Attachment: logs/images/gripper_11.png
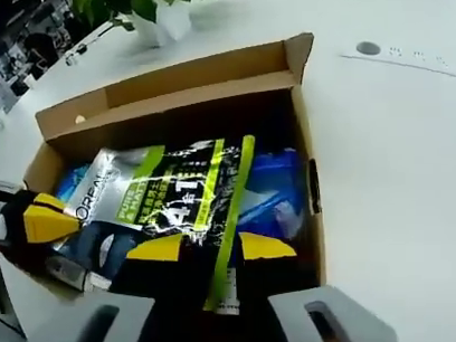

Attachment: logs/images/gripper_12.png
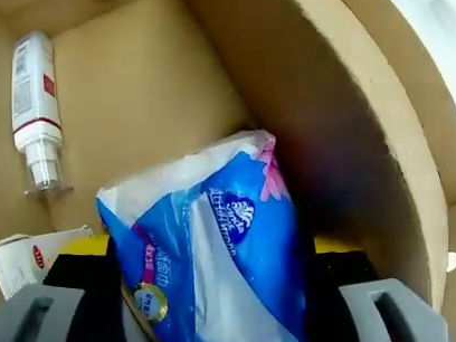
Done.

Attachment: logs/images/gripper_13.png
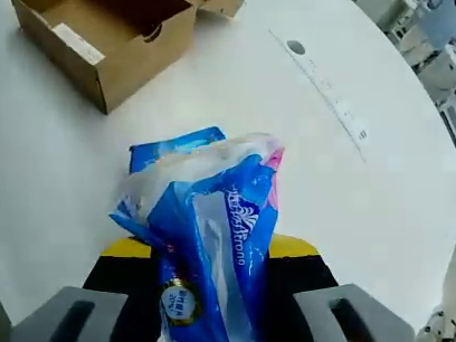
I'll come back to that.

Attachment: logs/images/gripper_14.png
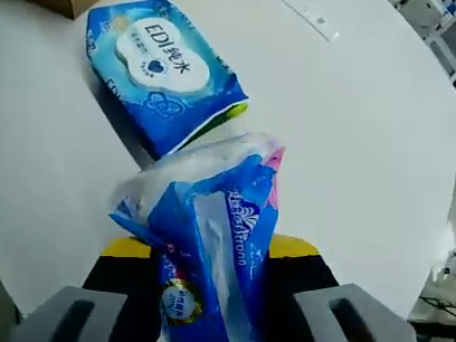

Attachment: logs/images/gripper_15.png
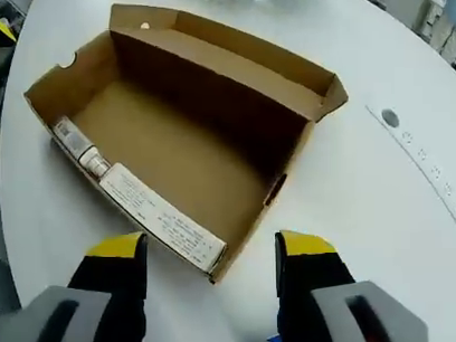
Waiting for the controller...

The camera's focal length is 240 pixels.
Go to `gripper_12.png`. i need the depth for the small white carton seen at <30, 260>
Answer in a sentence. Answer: Along the camera's viewing axis, the small white carton seen at <30, 260> is 63 mm out.
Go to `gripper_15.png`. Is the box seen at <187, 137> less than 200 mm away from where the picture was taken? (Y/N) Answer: N
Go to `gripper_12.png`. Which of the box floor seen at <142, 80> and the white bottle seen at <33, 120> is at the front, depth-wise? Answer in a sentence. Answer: Between the box floor seen at <142, 80> and the white bottle seen at <33, 120>, the one that comes first in depth is the white bottle.
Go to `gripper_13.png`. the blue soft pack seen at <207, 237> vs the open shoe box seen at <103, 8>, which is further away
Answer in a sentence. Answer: Comparing the blue soft pack seen at <207, 237> with the open shoe box seen at <103, 8>, the object at greater depth is the open shoe box.
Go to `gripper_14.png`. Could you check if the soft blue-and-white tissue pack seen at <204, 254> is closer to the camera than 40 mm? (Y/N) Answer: N
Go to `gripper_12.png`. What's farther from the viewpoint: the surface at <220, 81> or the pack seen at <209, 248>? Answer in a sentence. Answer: Given the surface at <220, 81> and the pack seen at <209, 248>, the farther one from the lens is the surface at <220, 81>.
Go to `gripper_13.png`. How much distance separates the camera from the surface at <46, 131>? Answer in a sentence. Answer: The distance between the lens and the surface at <46, 131> is 223 mm.
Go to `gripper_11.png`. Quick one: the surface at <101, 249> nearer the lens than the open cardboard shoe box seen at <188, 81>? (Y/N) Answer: Y
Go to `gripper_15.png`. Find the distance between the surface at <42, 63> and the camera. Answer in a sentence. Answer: In camera coordinates, the surface at <42, 63> has a depth of 350 mm.
